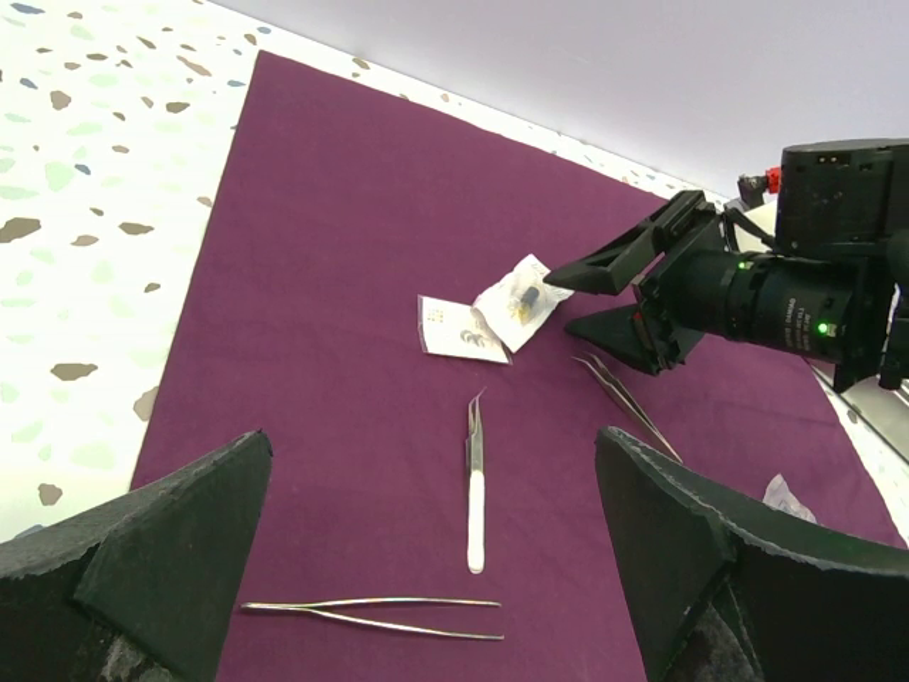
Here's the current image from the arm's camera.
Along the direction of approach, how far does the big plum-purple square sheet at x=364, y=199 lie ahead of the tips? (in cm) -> 30.5 cm
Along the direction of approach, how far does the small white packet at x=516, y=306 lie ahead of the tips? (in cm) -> 23.7 cm
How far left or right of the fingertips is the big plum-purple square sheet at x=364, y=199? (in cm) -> left by 7.0 cm
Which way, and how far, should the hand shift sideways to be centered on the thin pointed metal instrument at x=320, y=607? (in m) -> left by 0.061 m
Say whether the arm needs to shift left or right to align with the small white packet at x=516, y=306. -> right
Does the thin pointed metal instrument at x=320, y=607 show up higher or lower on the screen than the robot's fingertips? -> lower
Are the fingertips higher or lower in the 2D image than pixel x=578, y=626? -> higher
